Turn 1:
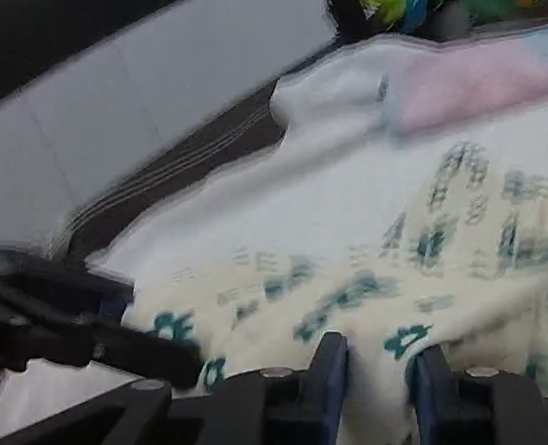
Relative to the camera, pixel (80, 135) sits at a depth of 1.99 m.
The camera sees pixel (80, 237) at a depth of 0.70 m.
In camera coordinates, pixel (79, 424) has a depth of 0.08 m.
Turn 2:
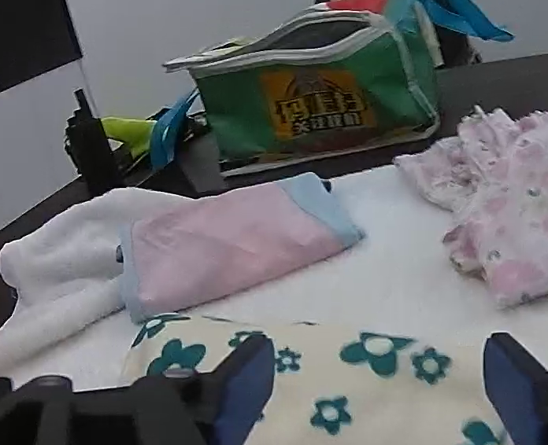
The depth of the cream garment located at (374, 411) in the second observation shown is 0.19 m.
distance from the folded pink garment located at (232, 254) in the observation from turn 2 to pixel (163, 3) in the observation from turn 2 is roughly 2.66 m
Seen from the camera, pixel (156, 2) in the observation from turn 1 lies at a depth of 2.07 m.
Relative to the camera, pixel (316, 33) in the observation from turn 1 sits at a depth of 2.50 m.
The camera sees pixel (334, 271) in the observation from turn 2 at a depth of 0.41 m.
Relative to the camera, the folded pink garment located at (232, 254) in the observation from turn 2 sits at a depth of 0.44 m.
